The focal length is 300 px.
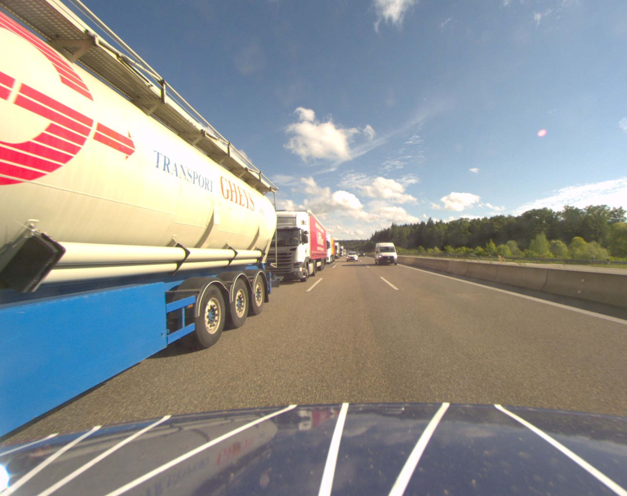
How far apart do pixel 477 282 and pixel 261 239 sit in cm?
1122

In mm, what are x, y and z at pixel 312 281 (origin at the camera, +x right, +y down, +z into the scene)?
(74, 1917, 16891)

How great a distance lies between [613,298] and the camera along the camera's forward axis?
22.4 ft

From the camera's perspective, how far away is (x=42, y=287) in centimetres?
260

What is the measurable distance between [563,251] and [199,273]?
2656 inches

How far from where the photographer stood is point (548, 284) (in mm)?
9415

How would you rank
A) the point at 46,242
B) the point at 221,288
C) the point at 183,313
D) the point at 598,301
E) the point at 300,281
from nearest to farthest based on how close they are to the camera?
the point at 46,242 → the point at 183,313 → the point at 221,288 → the point at 598,301 → the point at 300,281

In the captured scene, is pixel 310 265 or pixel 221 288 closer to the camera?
pixel 221 288

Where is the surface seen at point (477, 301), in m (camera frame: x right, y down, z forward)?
(5.37, 1.74, 9.09)

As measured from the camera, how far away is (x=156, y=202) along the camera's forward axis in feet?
12.6

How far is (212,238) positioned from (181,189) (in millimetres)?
1337

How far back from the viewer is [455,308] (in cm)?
809

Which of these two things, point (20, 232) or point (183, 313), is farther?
point (183, 313)

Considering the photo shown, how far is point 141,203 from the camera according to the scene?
3592 mm

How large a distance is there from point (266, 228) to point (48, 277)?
6129mm

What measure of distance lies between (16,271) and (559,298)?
11.9m

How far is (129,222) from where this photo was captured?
11.4 feet

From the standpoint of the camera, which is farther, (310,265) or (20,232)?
(310,265)

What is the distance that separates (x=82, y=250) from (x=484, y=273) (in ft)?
51.3

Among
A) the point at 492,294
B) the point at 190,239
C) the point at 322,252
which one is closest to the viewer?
the point at 190,239

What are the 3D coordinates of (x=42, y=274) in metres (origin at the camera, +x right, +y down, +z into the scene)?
(-2.07, 0.21, 2.54)

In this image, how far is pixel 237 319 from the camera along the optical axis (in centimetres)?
641

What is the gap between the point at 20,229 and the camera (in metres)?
2.49
